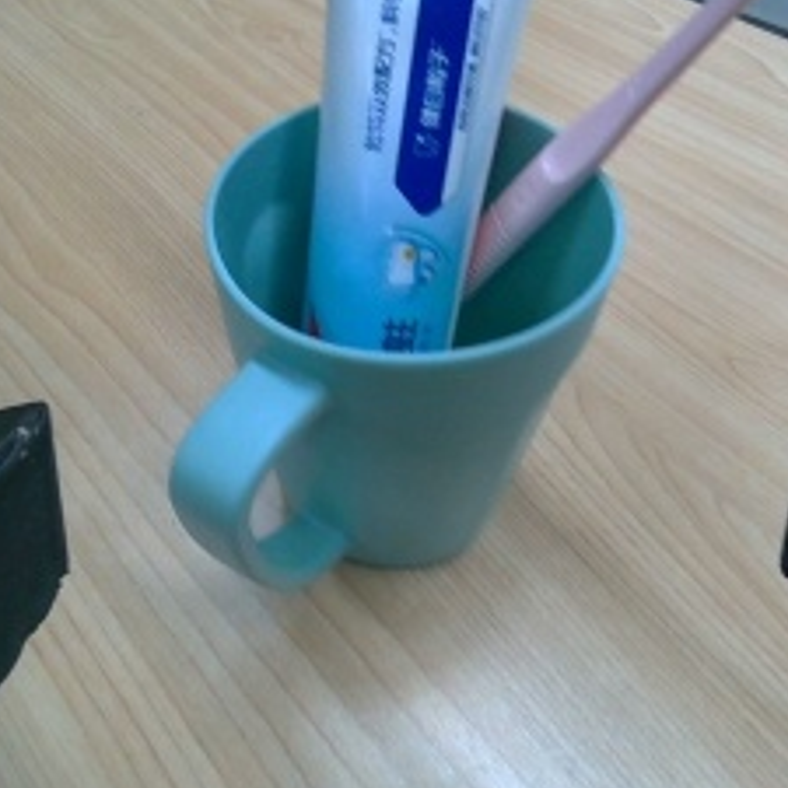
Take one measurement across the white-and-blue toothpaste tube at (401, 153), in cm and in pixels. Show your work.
Real size ≈ 3.7 cm
Edges: (315, 146), (490, 161)
Apparent size = √((490 - 315)² + (161 - 146)²) = 176 px
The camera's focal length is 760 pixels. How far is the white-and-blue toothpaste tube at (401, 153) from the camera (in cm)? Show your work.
Depth = focal length · real size / apparent size = 760 · 3.7 / 176 = 16.0 cm
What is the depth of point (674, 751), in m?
0.185
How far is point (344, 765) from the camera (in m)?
0.184
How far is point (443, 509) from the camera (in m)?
0.182
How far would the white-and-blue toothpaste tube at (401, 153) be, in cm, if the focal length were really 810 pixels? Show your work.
Depth = focal length · real size / apparent size = 810 · 3.7 / 176 = 17.0 cm
